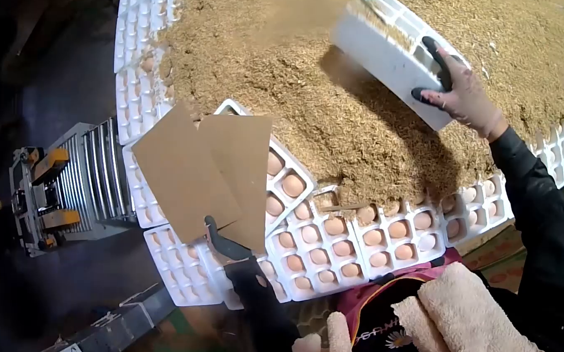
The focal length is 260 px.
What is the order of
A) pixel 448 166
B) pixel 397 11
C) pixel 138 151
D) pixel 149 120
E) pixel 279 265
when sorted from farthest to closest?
pixel 149 120
pixel 279 265
pixel 138 151
pixel 448 166
pixel 397 11

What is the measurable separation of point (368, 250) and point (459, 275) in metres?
0.335

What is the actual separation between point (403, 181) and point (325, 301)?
0.400 meters

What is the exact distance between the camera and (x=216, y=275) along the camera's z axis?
60.9cm

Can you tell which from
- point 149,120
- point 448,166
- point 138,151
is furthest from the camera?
point 149,120

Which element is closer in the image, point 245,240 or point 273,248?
point 245,240

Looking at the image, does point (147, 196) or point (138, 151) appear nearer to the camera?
point (138, 151)

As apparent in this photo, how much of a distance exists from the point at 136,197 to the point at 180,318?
1.408ft

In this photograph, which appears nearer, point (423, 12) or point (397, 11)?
point (397, 11)

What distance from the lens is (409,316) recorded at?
0.653 ft

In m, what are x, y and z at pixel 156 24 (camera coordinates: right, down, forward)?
(-0.405, -0.451, 0.616)

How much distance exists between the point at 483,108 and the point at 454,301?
9.76 inches

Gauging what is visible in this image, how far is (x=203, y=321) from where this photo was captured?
2.327 feet

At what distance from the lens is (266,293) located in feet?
1.484

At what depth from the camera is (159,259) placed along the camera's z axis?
0.664 meters

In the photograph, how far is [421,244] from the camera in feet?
1.629

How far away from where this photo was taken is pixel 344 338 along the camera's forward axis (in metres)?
0.234

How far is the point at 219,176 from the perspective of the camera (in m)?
0.443

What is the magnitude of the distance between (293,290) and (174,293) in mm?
369

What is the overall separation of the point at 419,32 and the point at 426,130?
0.614 ft

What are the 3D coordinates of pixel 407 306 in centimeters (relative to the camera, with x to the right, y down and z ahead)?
(12.2, 13.8, 21.1)

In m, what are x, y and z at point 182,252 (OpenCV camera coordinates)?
(-0.269, 0.213, 0.631)

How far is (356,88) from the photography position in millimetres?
448
